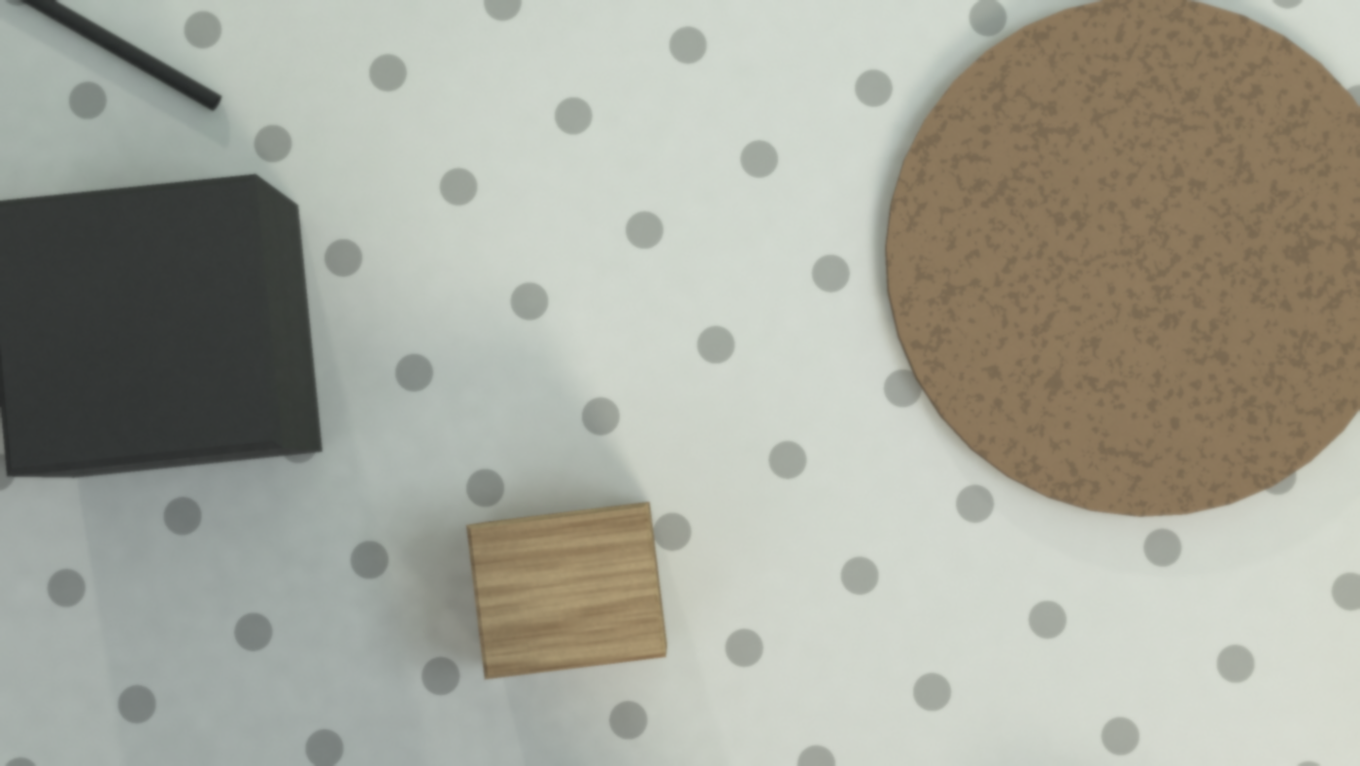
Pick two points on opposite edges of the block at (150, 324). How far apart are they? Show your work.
Physical span ≈ 4.2 cm
Edge pixels: (137, 186), (165, 467)
Span in the image = √((165 − 137)² + (467 − 186)²) = 282 px
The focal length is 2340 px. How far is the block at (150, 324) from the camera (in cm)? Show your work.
Depth = focal length × physical span / span in the image = 2340 × 4.2 / 282 = 34.9 cm
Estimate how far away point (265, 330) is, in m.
0.351
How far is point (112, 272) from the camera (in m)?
0.351
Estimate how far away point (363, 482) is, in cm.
39.1
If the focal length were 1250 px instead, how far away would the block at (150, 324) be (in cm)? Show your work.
Depth = focal length × physical span / span in the image = 1250 × 4.2 / 282 = 18.6 cm
